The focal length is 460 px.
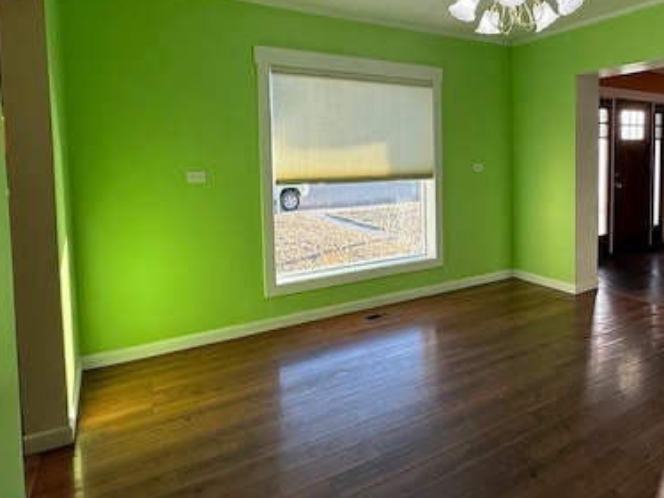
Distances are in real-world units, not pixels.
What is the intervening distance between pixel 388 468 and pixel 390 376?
2.71ft

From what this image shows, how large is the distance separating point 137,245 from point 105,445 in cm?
127

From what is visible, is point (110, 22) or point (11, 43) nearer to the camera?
point (11, 43)

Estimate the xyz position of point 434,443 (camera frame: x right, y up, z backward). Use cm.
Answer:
(50, -90, -227)

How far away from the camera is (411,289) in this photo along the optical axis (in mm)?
4365

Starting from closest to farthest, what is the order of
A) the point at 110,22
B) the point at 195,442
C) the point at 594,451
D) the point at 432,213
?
the point at 594,451 < the point at 195,442 < the point at 110,22 < the point at 432,213

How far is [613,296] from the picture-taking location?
4.07 metres

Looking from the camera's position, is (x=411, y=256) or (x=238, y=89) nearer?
(x=238, y=89)

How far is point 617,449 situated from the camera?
6.80 feet

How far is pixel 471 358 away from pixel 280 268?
65.3 inches

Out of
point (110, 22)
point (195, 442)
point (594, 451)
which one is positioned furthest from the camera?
point (110, 22)

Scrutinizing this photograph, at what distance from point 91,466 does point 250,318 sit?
1.51 meters

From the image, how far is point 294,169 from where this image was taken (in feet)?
12.1

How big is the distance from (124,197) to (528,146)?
3.63 m

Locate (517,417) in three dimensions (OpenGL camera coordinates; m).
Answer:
(0.97, -0.85, -2.39)

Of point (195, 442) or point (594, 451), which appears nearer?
point (594, 451)

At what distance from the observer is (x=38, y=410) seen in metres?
2.53

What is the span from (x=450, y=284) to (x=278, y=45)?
106 inches

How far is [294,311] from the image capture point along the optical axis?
3.92 metres

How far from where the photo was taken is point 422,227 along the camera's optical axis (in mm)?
4457

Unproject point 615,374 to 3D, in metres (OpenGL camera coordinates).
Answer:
(1.72, -0.75, -2.70)

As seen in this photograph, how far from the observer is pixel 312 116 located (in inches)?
144

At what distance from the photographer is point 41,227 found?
236cm
